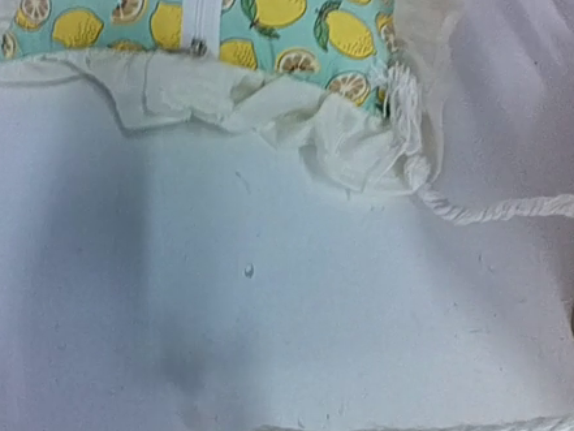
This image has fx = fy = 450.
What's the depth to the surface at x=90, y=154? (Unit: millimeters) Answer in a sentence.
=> It's roughly 182 millimetres from the lens.
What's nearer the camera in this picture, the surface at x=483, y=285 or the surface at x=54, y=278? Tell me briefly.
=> Going with the surface at x=54, y=278.
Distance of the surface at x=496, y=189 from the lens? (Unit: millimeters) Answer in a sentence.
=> I'd say 215 millimetres.
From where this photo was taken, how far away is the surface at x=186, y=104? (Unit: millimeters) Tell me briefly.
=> 170 millimetres.
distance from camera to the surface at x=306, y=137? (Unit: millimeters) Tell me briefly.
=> Depth: 190 millimetres.
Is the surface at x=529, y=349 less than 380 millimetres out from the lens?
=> Yes
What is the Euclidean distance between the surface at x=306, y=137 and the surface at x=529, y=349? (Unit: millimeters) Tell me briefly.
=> Estimated: 144 millimetres.
